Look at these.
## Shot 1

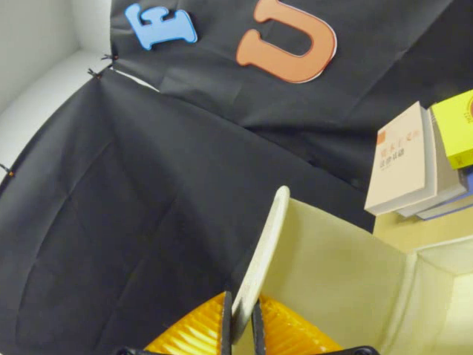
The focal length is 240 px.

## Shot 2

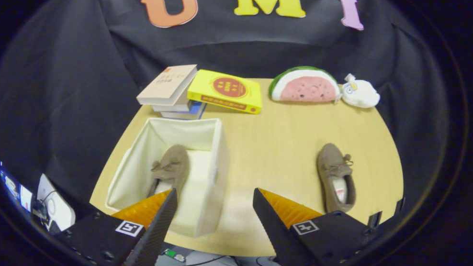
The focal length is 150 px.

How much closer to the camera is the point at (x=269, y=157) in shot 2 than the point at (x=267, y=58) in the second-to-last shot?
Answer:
13.1 inches
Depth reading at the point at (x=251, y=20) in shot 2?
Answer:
Around 22.3 inches
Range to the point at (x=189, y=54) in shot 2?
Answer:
Around 28.8 inches
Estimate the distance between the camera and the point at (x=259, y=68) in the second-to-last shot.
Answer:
Around 31.7 inches
